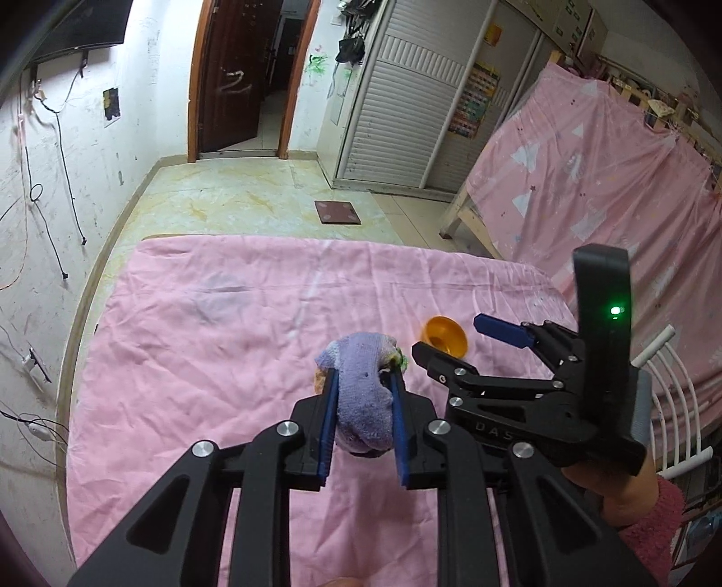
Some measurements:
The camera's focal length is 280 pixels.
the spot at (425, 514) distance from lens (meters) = 0.14
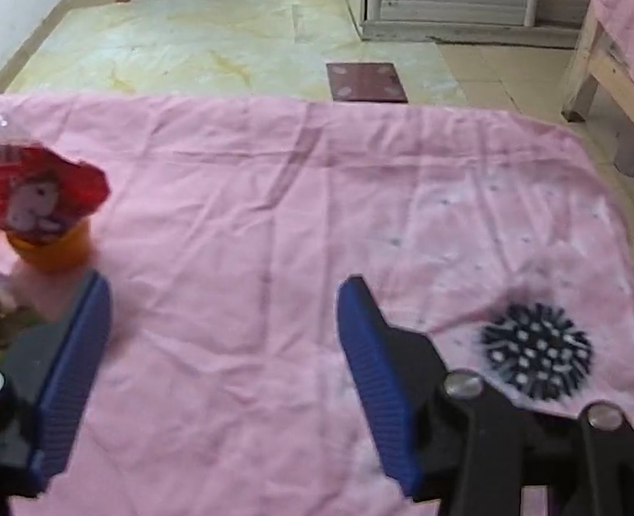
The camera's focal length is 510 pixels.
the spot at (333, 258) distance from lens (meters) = 0.23
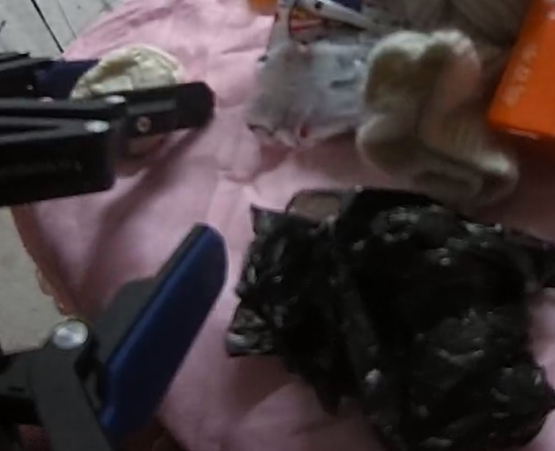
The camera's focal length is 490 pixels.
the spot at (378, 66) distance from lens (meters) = 0.11
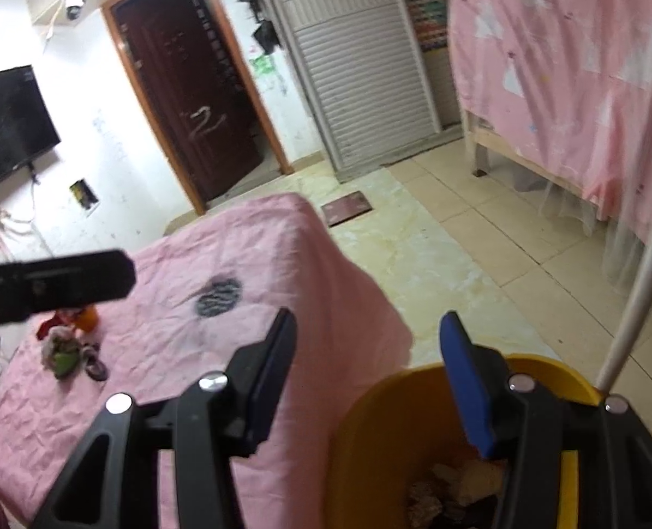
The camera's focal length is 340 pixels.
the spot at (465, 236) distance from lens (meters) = 1.33
